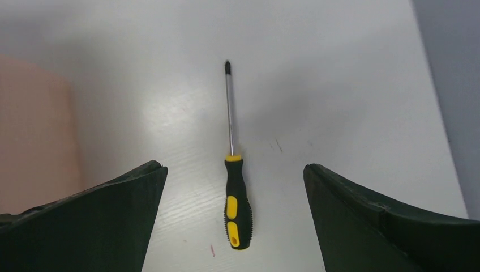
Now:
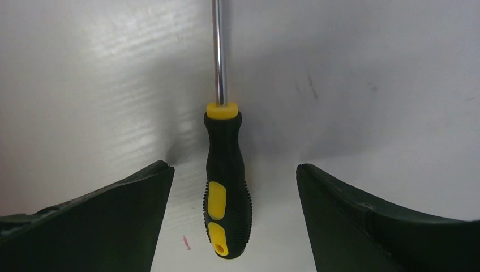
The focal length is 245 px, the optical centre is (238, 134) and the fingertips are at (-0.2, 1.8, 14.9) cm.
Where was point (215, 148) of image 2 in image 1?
[230, 176]
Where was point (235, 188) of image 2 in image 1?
[242, 198]
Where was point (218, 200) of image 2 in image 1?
[232, 206]
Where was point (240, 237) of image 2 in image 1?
[246, 233]
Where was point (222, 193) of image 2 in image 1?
[234, 202]
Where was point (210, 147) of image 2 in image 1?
[227, 176]
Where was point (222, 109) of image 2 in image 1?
[233, 156]
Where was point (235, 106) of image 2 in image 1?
[240, 156]
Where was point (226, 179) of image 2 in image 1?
[236, 193]
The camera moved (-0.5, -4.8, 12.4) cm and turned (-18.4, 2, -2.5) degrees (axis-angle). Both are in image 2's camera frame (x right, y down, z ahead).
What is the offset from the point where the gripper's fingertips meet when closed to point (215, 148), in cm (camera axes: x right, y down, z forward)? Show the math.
Match in image 1: (230, 176)
Lens distortion: small
Without the rotation = (230, 176) rotated by (18.4, -2, 2.5) degrees = (221, 96)
Parallax in y = 96 - 148 = -52 px
Pixels from centre = 96 - 134 = -38 px
Depth = (focal length × move down - pixels from centre × move ahead) / parallax = (245 × (-4.8) - (-38) × 12.4) / (-52) = (-1176 - (-471.2)) / (-52) = -704.8 / (-52) = 13.6 cm
Right of the camera = (x - centre x) × depth / focal length = (215 - 238) × 13.6 / 245 = -1.3 cm
Down from the camera = (y - centre y) × depth / focal length = (148 - 134) × 13.6 / 245 = 0.8 cm
From the fingertips = (right, down, depth) - fingertips = (-1.3, 0.8, 13.6) - (-0.2, 1.8, 14.9) = (-1.1, -1.0, -1.3) cm
Is that point where the fingertips would close? maybe
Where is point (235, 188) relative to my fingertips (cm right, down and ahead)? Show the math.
Match in image 1: (242, 198)
Lens distortion: small
Without the rotation = (242, 198) rotated by (18.4, -2, 2.5) degrees = (232, 118)
Parallax in y = 118 - 188 = -70 px
Pixels from centre = 118 - 134 = -16 px
Depth = (focal length × move down - pixels from centre × move ahead) / parallax = (245 × (-4.8) - (-16) × 12.4) / (-70) = (-1176 - (-198.4)) / (-70) = -977.6 / (-70) = 14.0 cm
Right of the camera = (x - centre x) × depth / focal length = (235 - 238) × 14.0 / 245 = -0.2 cm
Down from the camera = (y - centre y) × depth / focal length = (188 - 134) × 14.0 / 245 = 3.1 cm
From the fingertips = (right, down, depth) - fingertips = (-0.2, 3.1, 14.0) - (-0.2, 1.8, 14.9) = (0.0, 1.3, -0.9) cm
Is that point where the fingertips would close? yes
